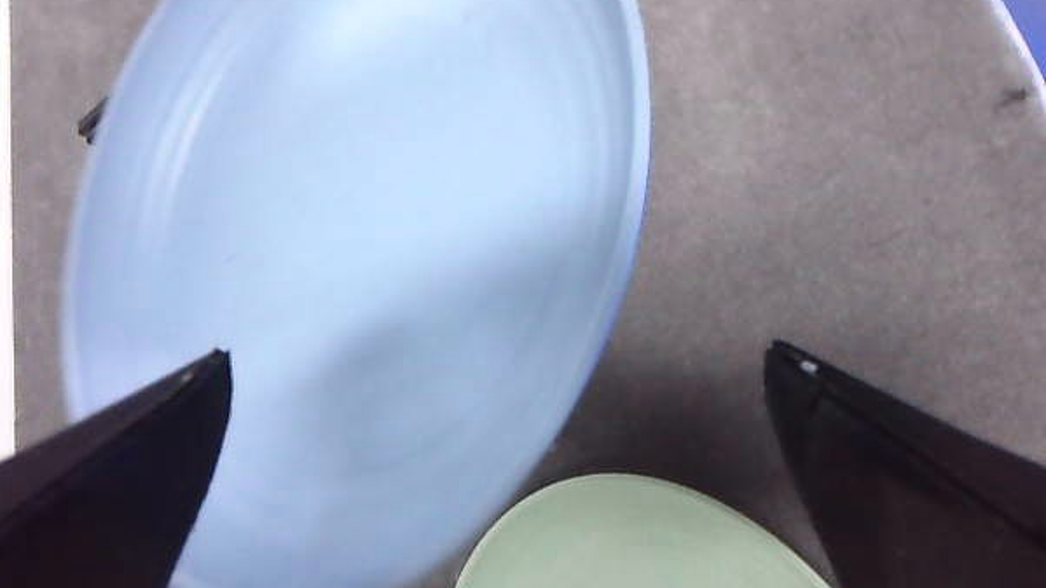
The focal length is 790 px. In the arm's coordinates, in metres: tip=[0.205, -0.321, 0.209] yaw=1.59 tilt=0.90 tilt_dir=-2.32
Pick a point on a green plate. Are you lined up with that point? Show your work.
Green plate: at (610, 552)
Where the gripper would land, going straight down: (583, 373)
Error right in the image ≈ -0.113 m, ignoring height (the point only appears right of the landing spot because of the viewpoint)
Error up in the image ≈ -0.069 m
Image right, in the arm's axes = (cos(yaw), sin(yaw)) = (cos(1.59), sin(1.59)) = (-0.019, 1.000)
Image up, in the arm's axes = (-sin(yaw), cos(yaw)) = (-1.000, -0.019)
Move = error right × image right + error up × image up = -0.113 × (-0.019, 1.000) + (-0.069) × (-1.000, -0.019) = (0.071, -0.112) m
New position = tip + move = (0.205, -0.321) + (0.071, -0.112) = (0.276, -0.433) m
Distance to move = √(0.071² + (-0.112)²) = 0.133 m
Lined up (within 0.02 m)? 0.133 ≥ 0.02, so no
